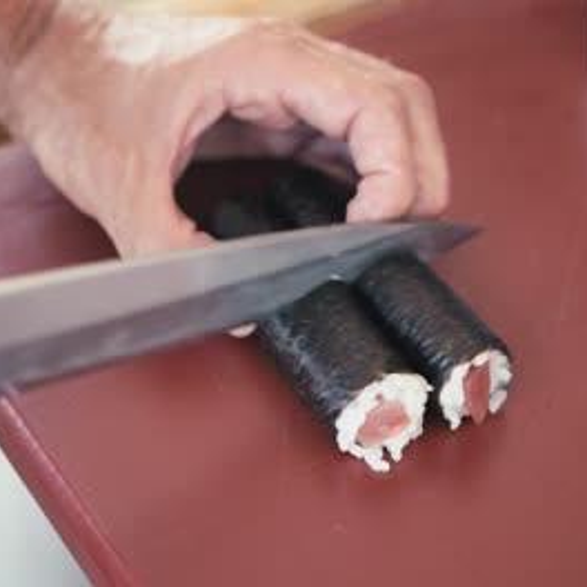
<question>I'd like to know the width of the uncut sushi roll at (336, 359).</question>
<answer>About 2.9 centimeters, judging by the image.</answer>
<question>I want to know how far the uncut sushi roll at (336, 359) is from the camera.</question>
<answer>49.8 centimeters.</answer>
